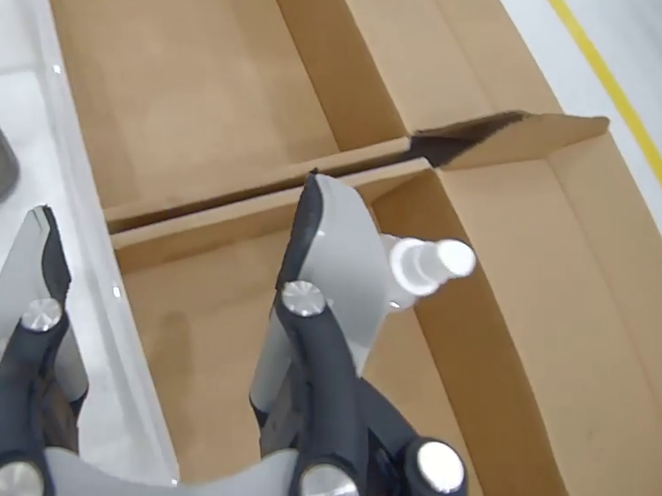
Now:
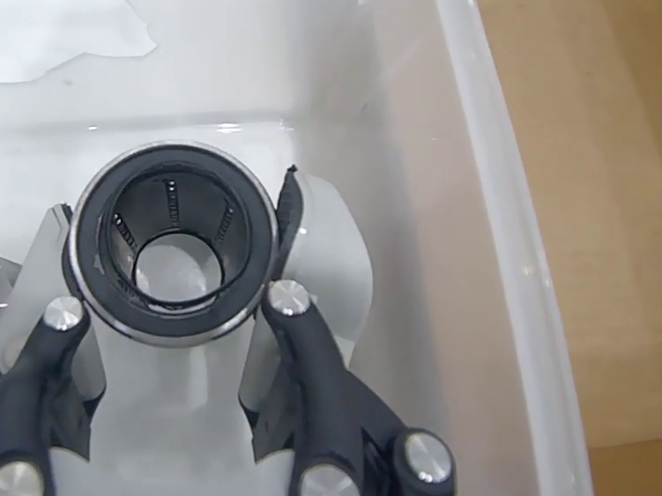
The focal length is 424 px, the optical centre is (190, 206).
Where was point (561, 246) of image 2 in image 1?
[193, 110]
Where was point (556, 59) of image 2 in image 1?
[190, 12]
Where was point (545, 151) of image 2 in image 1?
[183, 63]
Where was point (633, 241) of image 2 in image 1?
[235, 102]
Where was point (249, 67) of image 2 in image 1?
out of view
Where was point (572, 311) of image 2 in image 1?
[201, 141]
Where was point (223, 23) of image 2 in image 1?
out of view
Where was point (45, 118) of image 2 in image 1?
out of view
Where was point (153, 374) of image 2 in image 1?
out of view
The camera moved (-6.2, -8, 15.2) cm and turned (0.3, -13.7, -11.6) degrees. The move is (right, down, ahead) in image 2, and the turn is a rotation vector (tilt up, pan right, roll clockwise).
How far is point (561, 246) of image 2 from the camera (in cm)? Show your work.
Same point in image 1: (193, 110)
Lens distortion: too large to triangulate
Estimated depth ~ 16.7 cm
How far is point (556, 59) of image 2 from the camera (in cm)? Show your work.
Same point in image 1: (190, 12)
Lens distortion: too large to triangulate
Estimated depth ~ 19.1 cm
